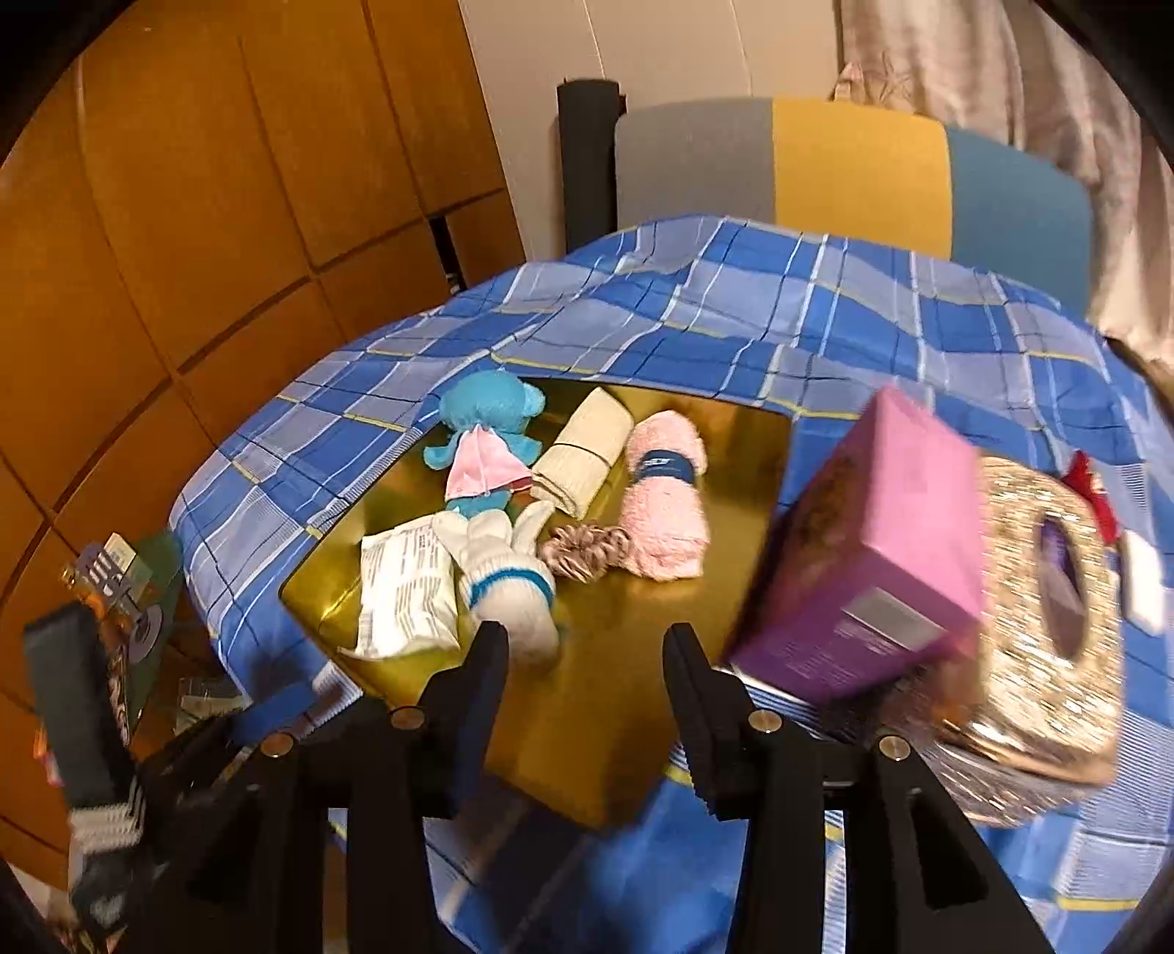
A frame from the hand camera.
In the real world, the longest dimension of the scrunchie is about 0.051 metres.
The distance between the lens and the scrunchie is 0.245 metres.
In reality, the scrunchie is 0.034 metres wide.
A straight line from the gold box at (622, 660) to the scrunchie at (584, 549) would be 0.066 metres long.
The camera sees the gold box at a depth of 0.244 metres.
